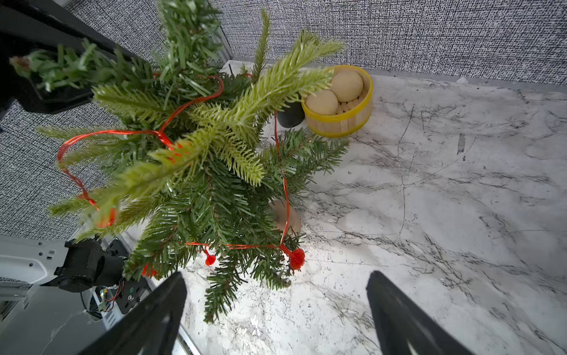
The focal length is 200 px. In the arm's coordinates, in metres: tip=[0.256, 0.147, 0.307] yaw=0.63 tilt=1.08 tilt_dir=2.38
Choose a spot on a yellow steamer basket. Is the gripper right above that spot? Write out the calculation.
Yellow steamer basket: pixel (339, 124)
Going straight down, the gripper lands at: (332, 306)
Gap right in the picture ~ 0.066 m
Gap up in the picture ~ 0.320 m
Picture right, in the arm's axes = (cos(yaw), sin(yaw)) = (cos(0.63), sin(0.63)) = (0.808, 0.589)
Picture up, in the arm's axes = (-sin(yaw), cos(yaw)) = (-0.589, 0.808)
Move = gap right * picture right + gap up * picture up = 0.066 * (0.808, 0.589) + 0.320 * (-0.589, 0.808) = (-0.135, 0.297) m
Goal = tip + move = (0.256, 0.147) + (-0.135, 0.297) = (0.121, 0.444) m
Distance to move = sqrt((-0.135)**2 + 0.297**2) = 0.326 m
Lined up (within 0.02 m)? 0.326 >= 0.02, so no
